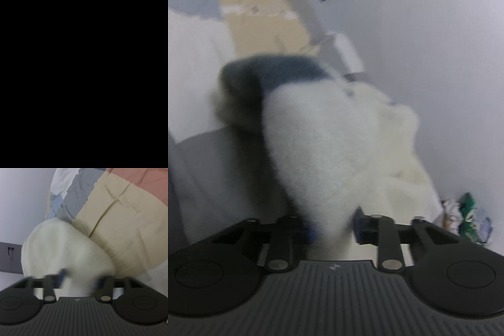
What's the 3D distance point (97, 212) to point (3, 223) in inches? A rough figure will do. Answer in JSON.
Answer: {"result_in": 53}
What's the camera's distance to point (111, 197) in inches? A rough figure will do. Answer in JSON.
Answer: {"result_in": 6}
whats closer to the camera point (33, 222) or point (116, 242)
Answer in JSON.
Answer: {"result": "point (116, 242)"}
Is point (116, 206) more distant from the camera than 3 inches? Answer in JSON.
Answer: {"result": true}
